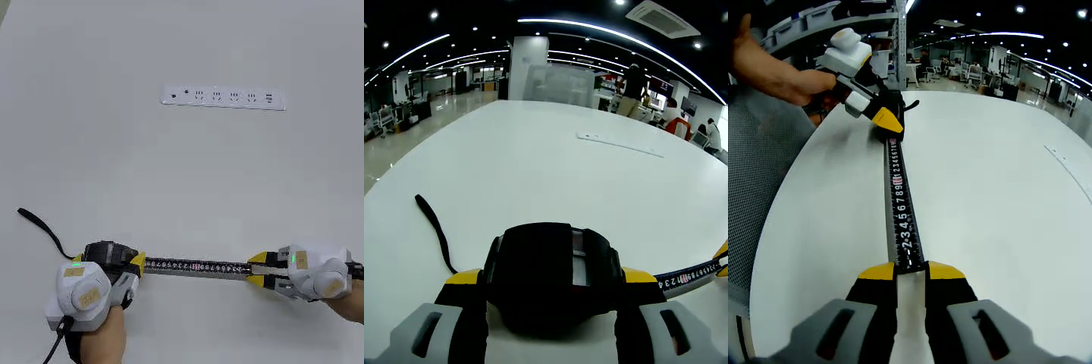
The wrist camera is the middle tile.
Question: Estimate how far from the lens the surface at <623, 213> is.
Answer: About 20.0 centimeters.

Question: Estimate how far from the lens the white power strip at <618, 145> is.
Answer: About 39.8 centimeters.

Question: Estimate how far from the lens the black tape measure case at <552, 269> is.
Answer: About 6.0 centimeters.

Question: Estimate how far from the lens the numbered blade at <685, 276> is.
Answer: About 11.2 centimeters.

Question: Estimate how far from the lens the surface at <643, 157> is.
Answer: About 35.8 centimeters.

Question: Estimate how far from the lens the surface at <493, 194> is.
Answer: About 21.5 centimeters.

